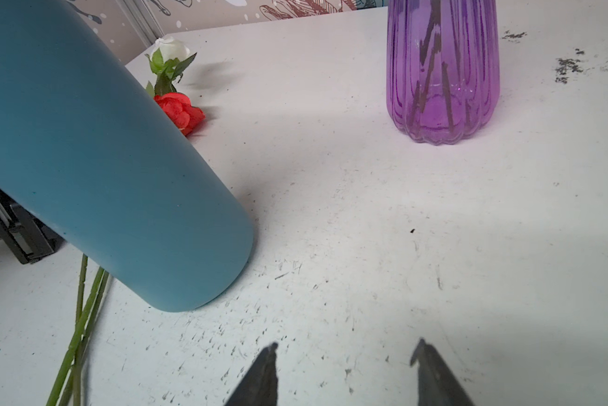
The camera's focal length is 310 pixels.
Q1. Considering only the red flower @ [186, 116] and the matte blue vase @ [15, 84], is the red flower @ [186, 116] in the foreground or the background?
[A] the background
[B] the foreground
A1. [A]

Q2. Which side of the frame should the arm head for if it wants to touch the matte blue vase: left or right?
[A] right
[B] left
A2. [B]

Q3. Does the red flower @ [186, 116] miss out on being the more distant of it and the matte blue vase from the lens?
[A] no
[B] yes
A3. [A]

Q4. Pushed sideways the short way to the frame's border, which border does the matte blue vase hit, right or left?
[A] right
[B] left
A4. [B]

